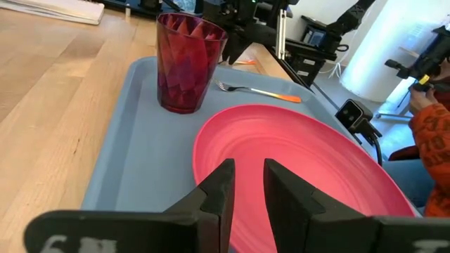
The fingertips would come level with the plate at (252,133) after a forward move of 20 cm.
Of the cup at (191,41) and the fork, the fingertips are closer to the cup.
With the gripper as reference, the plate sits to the right.
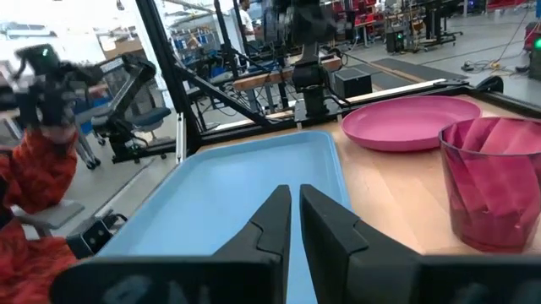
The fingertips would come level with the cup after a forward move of 17 cm.
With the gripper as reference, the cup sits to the right.
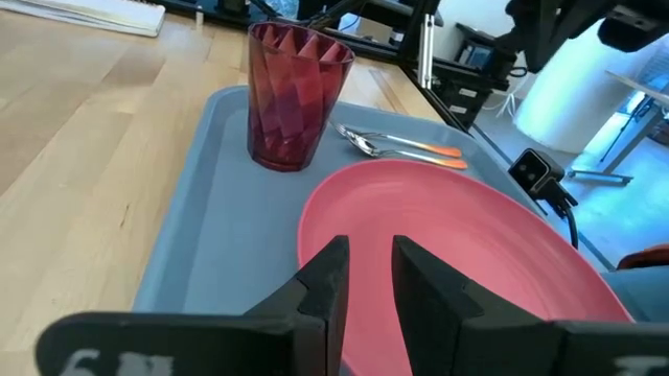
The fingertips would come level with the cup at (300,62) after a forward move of 18 cm.
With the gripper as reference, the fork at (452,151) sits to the right.
